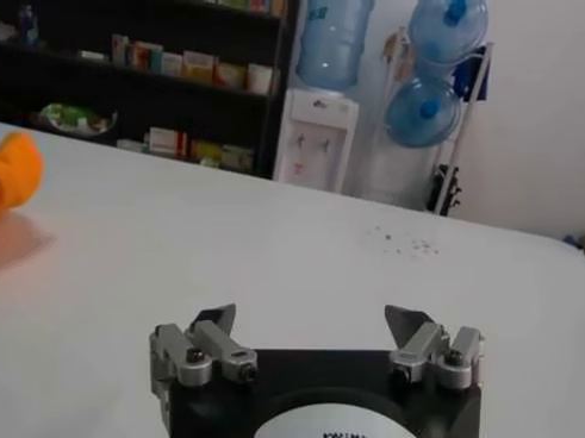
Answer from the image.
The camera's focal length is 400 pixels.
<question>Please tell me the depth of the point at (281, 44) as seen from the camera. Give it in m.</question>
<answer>1.718 m</answer>
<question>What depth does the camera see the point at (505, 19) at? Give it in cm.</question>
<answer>166.6 cm</answer>
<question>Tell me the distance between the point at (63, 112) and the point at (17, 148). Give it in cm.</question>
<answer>172.4 cm</answer>
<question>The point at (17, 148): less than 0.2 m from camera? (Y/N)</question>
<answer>N</answer>
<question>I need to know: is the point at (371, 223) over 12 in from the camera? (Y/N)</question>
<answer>Y</answer>
